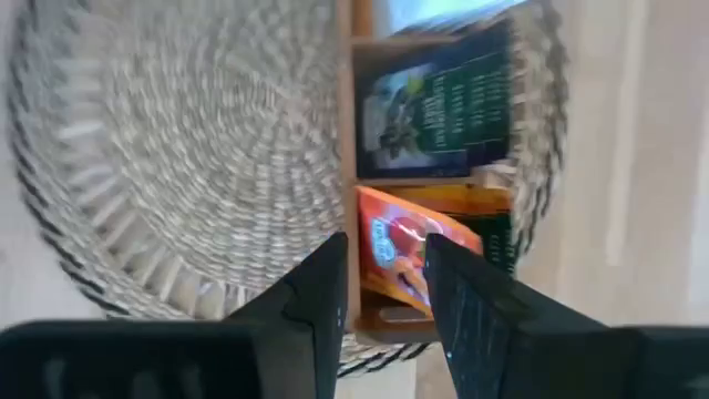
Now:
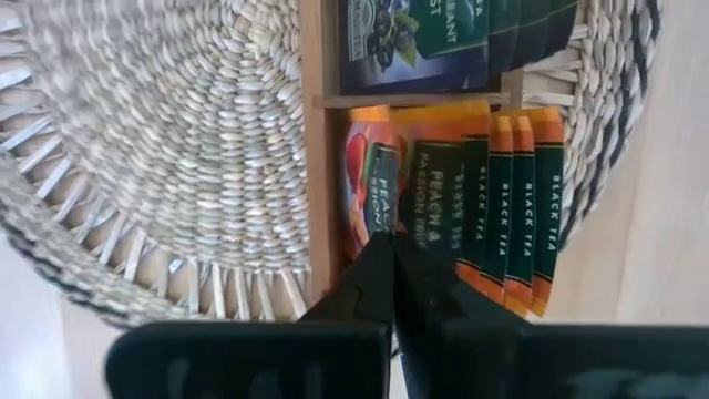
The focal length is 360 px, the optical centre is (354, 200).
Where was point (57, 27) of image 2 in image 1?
[132, 94]
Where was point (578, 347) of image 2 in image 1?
on the gripper
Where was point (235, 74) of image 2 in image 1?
[273, 137]
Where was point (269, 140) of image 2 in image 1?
[295, 188]
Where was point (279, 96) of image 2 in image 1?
[306, 156]
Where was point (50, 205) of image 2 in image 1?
[100, 233]
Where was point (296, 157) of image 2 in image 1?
[316, 202]
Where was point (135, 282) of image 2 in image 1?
[168, 302]
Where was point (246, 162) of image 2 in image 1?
[275, 204]
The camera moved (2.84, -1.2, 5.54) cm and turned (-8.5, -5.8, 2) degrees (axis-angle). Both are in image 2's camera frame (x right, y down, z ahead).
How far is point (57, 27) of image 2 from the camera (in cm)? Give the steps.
In image 1: (132, 94)
Lens distortion: small
Without the rotation = (132, 94) rotated by (8.5, 5.8, -2) degrees = (165, 48)
Shift in x = 165 - 57 = 108 px
Pixels from centre = 165 - 354 = -189 px
Depth = (focal length * move right - pixels from centre * move ahead) / shift = (360 * 2.84 - (-189) * 5.54) / 108 = (1022.4 - (-1047.06)) / 108 = 2069.46 / 108 = 19.2 cm
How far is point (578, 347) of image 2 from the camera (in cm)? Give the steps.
In image 1: it moves with the camera, so can't triangulate
Estimated depth: about 3.5 cm
